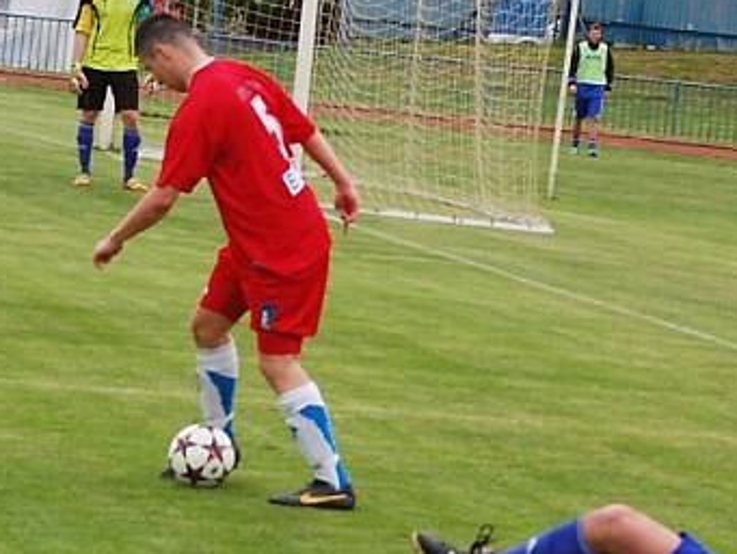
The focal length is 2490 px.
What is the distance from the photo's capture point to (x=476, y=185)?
2827cm

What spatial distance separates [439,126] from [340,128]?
4.83 ft

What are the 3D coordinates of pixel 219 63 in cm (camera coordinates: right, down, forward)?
(-60, -86, 1014)

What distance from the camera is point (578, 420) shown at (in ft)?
43.0

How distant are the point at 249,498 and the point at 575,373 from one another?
16.0ft

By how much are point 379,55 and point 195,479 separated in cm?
1991

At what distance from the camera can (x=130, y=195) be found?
23839 millimetres

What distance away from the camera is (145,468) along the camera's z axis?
429 inches

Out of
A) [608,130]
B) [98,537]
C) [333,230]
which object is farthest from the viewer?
[608,130]

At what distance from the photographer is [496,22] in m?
31.2

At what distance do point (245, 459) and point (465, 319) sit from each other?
5776 mm

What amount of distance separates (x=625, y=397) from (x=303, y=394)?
14.3 ft

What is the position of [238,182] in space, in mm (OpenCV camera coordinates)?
(-523, -379, 10096)

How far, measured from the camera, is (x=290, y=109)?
10.3m

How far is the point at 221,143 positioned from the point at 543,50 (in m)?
20.6

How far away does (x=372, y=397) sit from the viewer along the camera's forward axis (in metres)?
13.4

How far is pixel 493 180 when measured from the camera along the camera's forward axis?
28.7m

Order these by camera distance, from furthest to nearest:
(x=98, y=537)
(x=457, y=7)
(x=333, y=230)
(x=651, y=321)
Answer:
(x=457, y=7)
(x=333, y=230)
(x=651, y=321)
(x=98, y=537)

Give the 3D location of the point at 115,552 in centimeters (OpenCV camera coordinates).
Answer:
(-92, 101, 912)

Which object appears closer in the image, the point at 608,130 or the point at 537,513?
the point at 537,513

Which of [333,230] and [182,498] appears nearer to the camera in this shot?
[182,498]

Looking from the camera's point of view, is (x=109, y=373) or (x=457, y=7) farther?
(x=457, y=7)

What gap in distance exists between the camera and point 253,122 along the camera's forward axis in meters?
10.1
